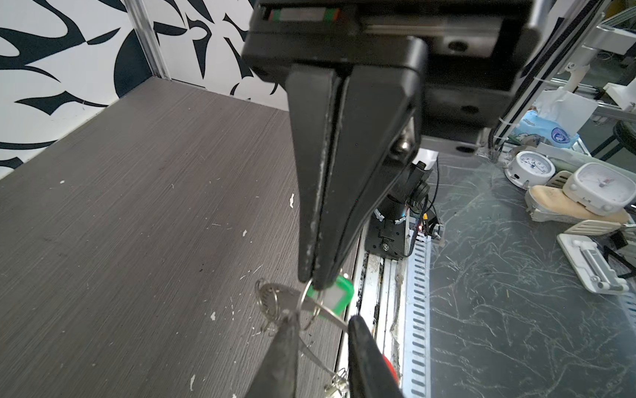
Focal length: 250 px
farthest of the surface at (166, 332) and the surface at (116, 18): the surface at (116, 18)
the surface at (69, 62)–the surface at (166, 332) distance: 0.643 meters
3D dist the surface at (358, 213) to the surface at (209, 290): 0.375 meters
lens-to-surface at (69, 62) distance: 0.583 meters
depth to the surface at (77, 175): 0.519 meters
Euclidean distance the surface at (116, 18) to the surface at (187, 219): 0.595 meters
camera-to-surface at (187, 219) distance: 0.476 meters
camera range to the surface at (209, 290): 0.403 meters
